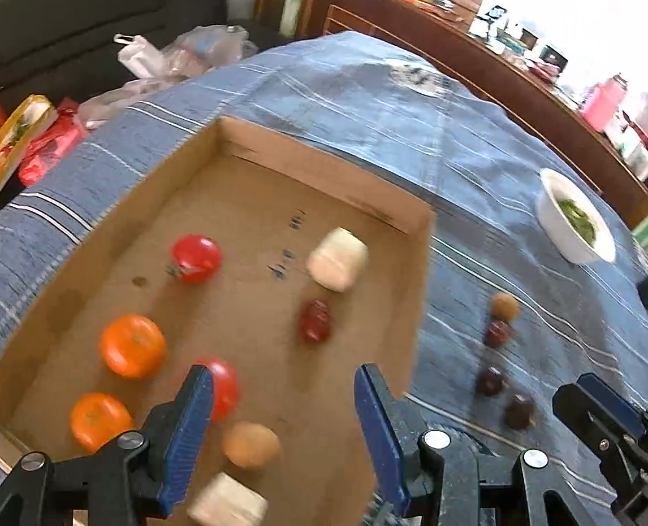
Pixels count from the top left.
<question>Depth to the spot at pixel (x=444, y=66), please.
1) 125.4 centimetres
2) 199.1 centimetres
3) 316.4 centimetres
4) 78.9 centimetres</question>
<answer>4) 78.9 centimetres</answer>
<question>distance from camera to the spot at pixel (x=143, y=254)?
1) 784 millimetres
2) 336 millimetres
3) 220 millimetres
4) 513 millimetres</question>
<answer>3) 220 millimetres</answer>
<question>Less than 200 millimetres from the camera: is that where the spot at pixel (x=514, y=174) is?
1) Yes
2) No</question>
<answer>2) No</answer>
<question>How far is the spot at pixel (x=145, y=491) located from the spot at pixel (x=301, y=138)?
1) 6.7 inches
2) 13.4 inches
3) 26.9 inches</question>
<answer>2) 13.4 inches</answer>
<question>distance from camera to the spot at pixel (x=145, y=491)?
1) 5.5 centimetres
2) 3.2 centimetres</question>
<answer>1) 5.5 centimetres</answer>
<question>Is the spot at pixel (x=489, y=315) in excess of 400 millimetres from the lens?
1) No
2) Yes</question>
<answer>1) No</answer>
